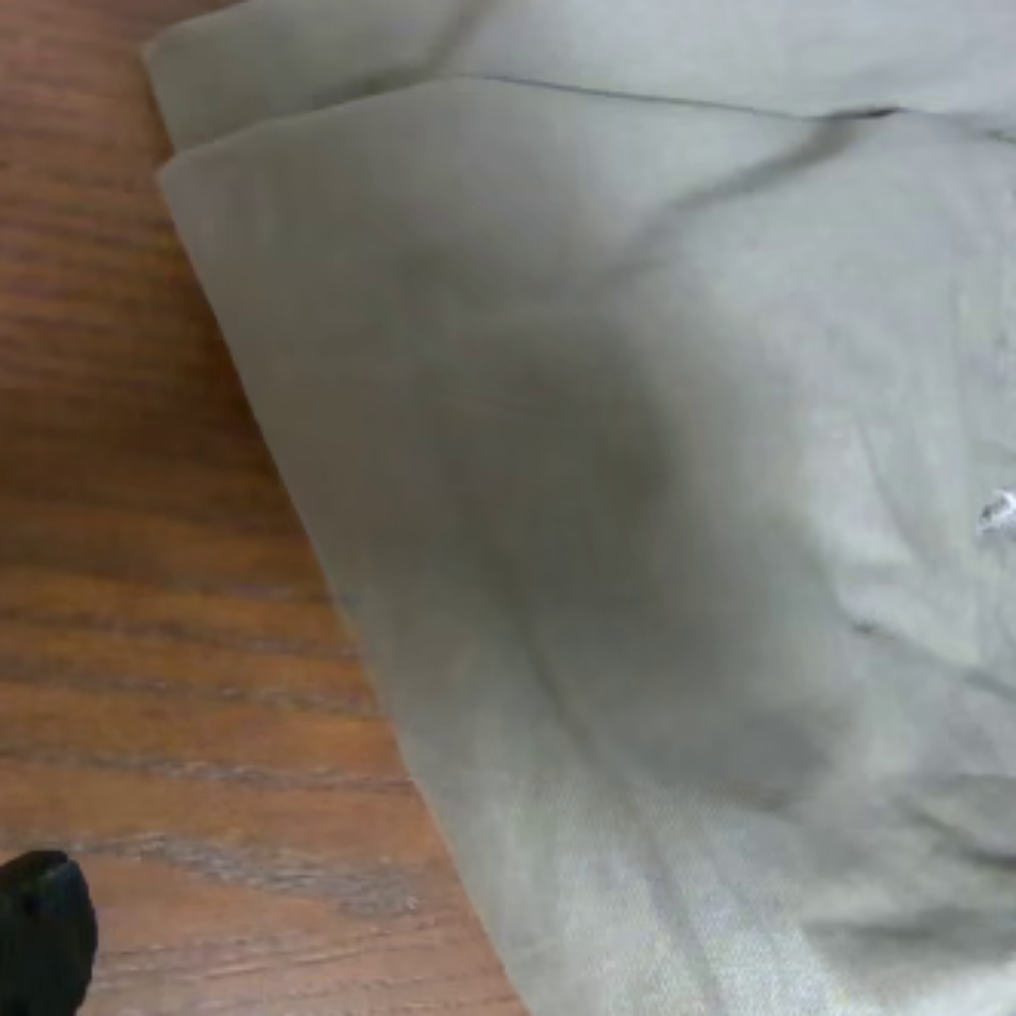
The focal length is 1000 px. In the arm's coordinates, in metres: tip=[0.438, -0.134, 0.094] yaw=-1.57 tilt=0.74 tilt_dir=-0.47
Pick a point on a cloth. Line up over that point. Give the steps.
Cloth: at (879, 561)
Where the gripper would land: (349, 817)
Gap right in the image ≈ 0.132 m
Gap up in the image ≈ 0.060 m
Image right, in the arm's axes = (cos(yaw), sin(yaw)) = (cos(-1.57), sin(-1.57)) = (0.001, -1.000)
Image up, in the arm's axes = (-sin(yaw), cos(yaw)) = (1.000, 0.001)
Move = gap right × image right + gap up × image up = 0.132 × (0.001, -1.000) + 0.060 × (1.000, 0.001) = (0.060, -0.132) m
Goal = tip + move = (0.438, -0.134) + (0.060, -0.132) = (0.498, -0.266) m
Distance to move = √(0.060² + (-0.132)²) = 0.145 m
Lined up to begin with (within 0.02 m)? 0.145 ≥ 0.02, so no
